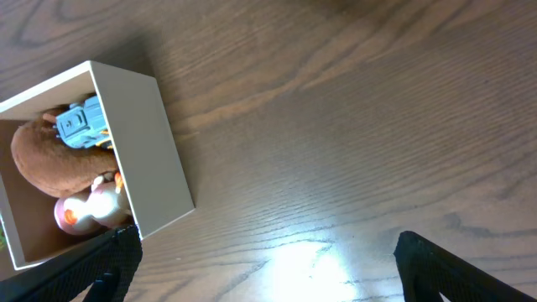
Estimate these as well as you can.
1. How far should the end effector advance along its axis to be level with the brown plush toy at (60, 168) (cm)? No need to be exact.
21
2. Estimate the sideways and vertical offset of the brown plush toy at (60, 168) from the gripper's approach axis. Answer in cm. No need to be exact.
left: 24 / down: 8
